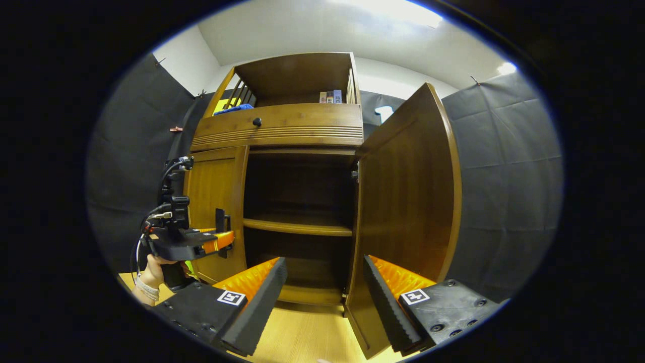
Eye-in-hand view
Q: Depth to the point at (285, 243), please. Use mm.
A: 744 mm
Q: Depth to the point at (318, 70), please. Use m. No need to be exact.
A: 0.63 m
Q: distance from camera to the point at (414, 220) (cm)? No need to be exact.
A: 15 cm
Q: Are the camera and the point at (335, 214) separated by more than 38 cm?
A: Yes
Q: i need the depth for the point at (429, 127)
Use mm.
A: 121 mm
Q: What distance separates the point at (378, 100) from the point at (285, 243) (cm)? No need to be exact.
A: 127 cm
